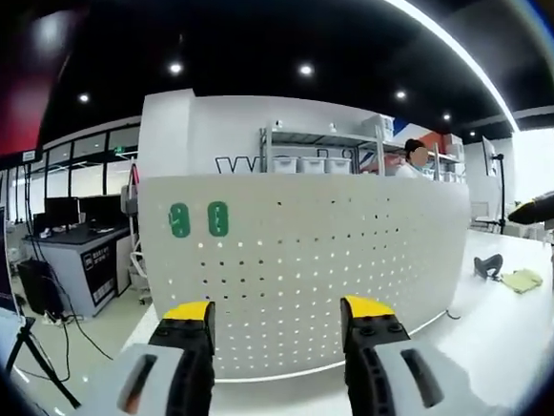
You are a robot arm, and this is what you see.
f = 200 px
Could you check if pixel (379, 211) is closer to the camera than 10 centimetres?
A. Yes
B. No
B
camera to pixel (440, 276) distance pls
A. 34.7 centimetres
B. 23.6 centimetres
A
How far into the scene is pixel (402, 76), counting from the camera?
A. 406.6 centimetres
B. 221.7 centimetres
B
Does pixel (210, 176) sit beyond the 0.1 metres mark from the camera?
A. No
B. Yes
B
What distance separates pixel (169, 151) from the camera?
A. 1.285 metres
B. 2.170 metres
B
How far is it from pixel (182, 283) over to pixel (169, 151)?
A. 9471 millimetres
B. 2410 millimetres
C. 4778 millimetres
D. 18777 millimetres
B
